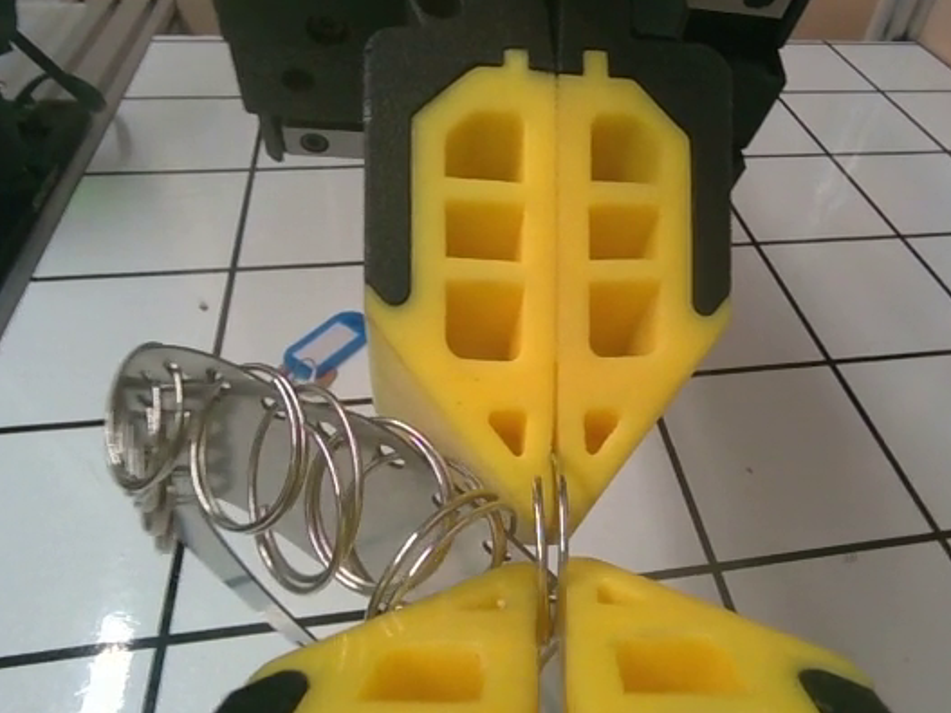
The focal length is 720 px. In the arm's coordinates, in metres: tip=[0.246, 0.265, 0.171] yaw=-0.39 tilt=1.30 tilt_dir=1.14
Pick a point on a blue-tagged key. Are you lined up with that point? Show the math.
Blue-tagged key: pixel (334, 340)
Where the gripper would land, going straight down: (553, 601)
Offset right in the picture ≈ -0.084 m
Offset up in the picture ≈ 0.210 m
Picture right, in the arm's axes = (cos(yaw), sin(yaw)) = (cos(-0.39), sin(-0.39)) = (0.925, -0.380)
Picture up, in the arm's axes = (-sin(yaw), cos(yaw)) = (0.380, 0.925)
Move = offset right × picture right + offset up × picture up = -0.084 × (0.925, -0.380) + 0.210 × (0.380, 0.925) = (0.002, 0.226) m
Target = tip + move = (0.246, 0.265) + (0.002, 0.226) = (0.248, 0.491) m
Length of the move = √(0.002² + 0.226²) = 0.226 m
Lined up (within 0.02 m)? 0.226 ≥ 0.02, so no
